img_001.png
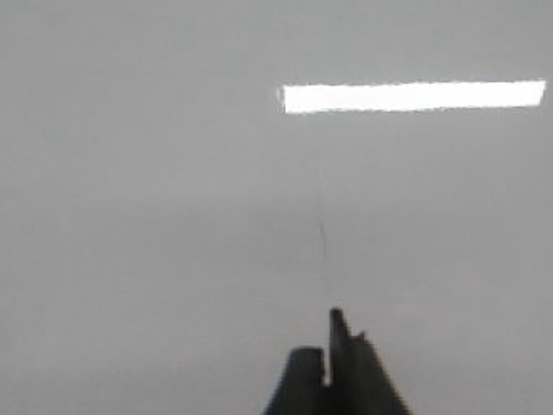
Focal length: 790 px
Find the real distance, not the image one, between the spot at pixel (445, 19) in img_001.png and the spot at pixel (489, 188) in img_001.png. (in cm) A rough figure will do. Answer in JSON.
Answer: {"result_cm": 7}
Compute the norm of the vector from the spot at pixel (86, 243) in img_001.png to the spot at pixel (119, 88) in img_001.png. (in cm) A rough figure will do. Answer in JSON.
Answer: {"result_cm": 6}
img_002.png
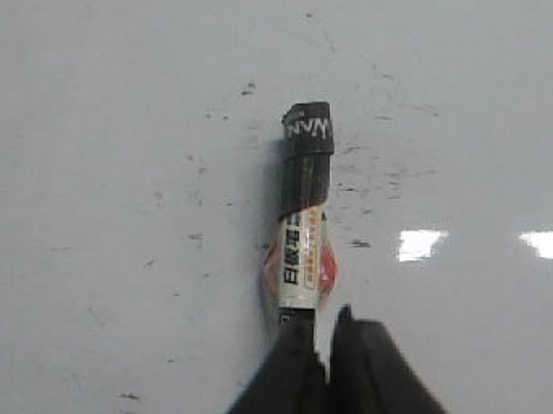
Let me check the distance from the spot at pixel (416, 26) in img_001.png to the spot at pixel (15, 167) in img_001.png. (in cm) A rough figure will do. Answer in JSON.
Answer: {"result_cm": 17}
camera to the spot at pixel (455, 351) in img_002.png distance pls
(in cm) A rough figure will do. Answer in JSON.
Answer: {"result_cm": 33}
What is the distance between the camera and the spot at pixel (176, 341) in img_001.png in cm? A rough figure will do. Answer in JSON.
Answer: {"result_cm": 33}
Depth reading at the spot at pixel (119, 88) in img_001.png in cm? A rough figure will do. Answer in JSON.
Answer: {"result_cm": 32}
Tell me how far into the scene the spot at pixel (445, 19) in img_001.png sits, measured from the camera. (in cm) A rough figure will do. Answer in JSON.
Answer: {"result_cm": 31}
